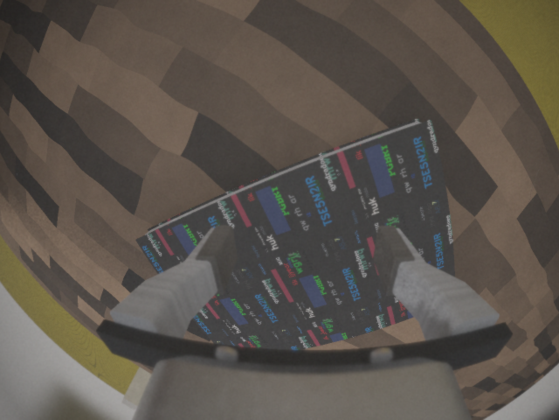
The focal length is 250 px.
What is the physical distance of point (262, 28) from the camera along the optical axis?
0.111 m

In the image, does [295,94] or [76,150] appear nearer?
[295,94]

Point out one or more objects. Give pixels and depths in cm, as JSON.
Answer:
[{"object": "book", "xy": [317, 241], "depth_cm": 13.7}]

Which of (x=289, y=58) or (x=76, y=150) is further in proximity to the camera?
(x=76, y=150)

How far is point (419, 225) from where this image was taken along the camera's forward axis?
0.126m

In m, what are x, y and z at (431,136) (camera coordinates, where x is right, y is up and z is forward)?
(0.077, 0.038, 0.107)

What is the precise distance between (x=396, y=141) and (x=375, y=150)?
1.2 centimetres

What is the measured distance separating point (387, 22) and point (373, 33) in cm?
1.2

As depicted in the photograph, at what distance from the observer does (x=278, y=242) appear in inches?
5.51

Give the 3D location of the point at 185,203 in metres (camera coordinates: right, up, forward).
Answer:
(-0.062, 0.004, 0.156)

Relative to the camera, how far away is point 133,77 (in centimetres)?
12.7

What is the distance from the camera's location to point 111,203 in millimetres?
164

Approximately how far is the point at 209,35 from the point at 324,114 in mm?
82

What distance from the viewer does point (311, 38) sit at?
0.365 feet

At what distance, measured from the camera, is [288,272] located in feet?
0.482

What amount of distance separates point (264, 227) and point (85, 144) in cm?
15.5

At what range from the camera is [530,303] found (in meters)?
0.162
